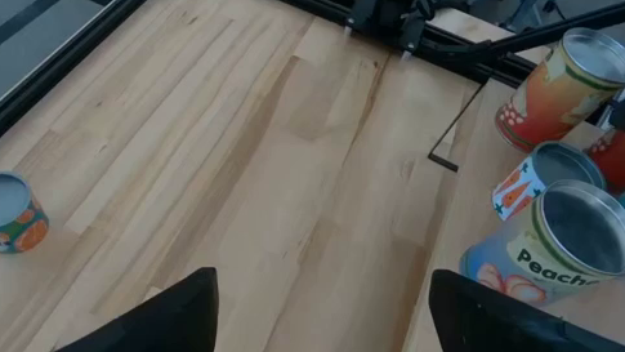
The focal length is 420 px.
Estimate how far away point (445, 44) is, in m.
0.740
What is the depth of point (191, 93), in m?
0.586
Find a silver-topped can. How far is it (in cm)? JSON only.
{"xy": [557, 163], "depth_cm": 35.0}
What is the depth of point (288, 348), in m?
0.438
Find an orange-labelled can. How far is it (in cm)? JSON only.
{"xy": [586, 68], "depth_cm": 35.0}
